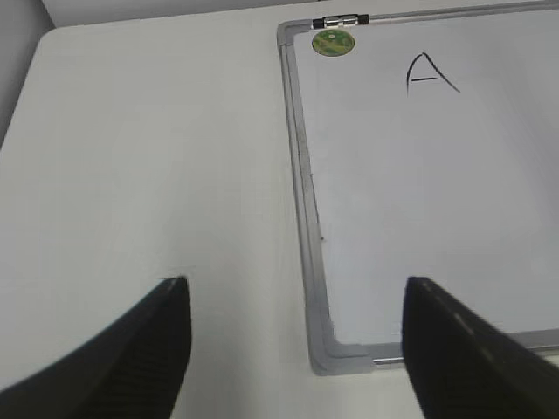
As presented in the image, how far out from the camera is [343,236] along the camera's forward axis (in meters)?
0.405

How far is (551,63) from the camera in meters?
0.522

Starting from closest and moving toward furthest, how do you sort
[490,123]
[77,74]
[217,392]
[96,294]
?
[217,392]
[96,294]
[490,123]
[77,74]

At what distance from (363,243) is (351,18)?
337 mm

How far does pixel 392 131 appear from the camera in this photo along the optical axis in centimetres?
47.4

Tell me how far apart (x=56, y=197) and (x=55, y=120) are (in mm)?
114

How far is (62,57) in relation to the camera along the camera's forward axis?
22.73 inches

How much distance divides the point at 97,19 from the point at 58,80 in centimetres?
14.4

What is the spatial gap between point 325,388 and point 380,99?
0.321 m

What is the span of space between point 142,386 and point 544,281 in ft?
1.235

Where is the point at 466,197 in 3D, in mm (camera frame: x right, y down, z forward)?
(183, 2, 423)

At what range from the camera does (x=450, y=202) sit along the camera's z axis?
0.421 meters

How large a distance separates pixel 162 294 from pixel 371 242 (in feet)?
1.024

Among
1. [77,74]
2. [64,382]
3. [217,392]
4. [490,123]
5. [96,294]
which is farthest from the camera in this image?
[77,74]

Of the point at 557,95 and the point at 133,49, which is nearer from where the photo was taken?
the point at 557,95

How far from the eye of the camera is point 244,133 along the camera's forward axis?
0.490m

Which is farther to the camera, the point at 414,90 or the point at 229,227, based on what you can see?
the point at 414,90

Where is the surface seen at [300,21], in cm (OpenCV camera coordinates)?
(2.9, -23.6, 58.5)

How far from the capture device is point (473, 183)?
431 millimetres

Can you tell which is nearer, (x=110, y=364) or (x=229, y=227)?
(x=110, y=364)

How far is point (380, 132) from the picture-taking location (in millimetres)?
474

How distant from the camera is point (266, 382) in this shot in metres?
0.343

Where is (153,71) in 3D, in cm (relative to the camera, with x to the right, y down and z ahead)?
(-16.3, -16.0, 55.6)
